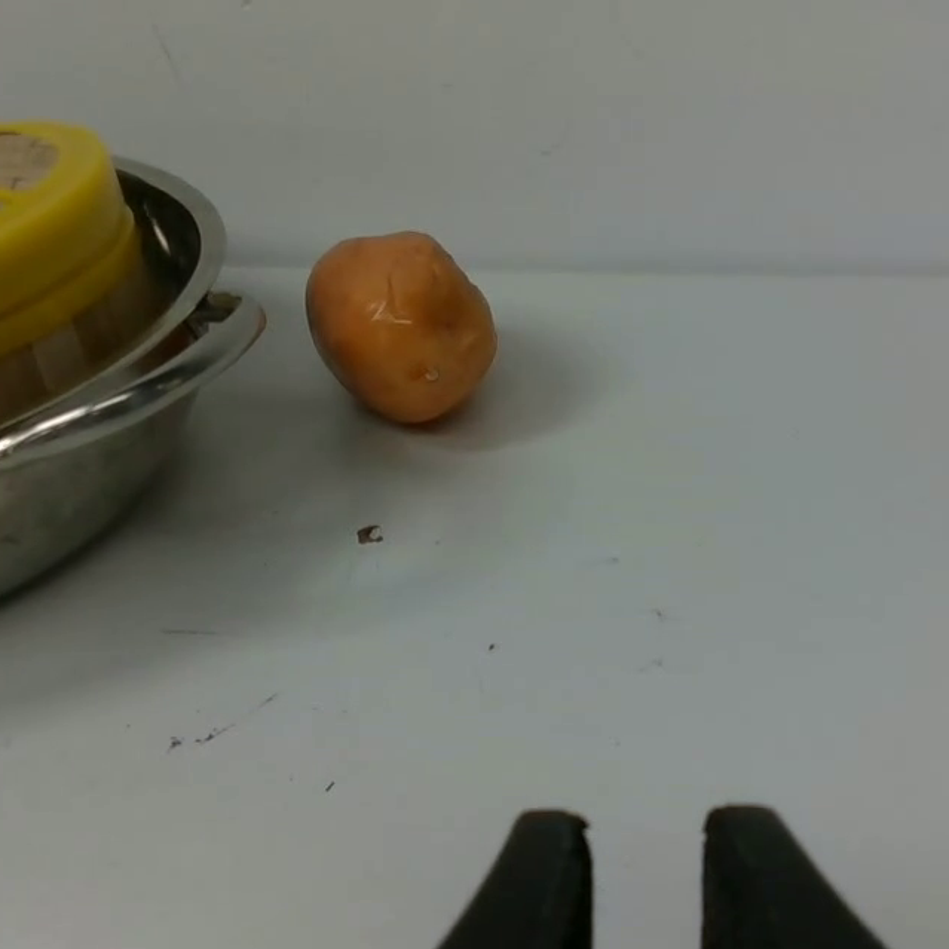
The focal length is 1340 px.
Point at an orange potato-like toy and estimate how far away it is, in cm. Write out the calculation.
Pixel: (398, 309)
Edges: (334, 245), (464, 402)
Span in pixels = √((464 - 334)² + (402 - 245)²) = 204 px
Real span ≈ 7.1 cm
Distance from the camera = focal length × real span / span in pixels = 1340 × 7.1 / 204 = 46.6 cm
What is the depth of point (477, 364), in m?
0.464
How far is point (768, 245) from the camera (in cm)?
56.9
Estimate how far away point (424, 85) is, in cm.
55.0
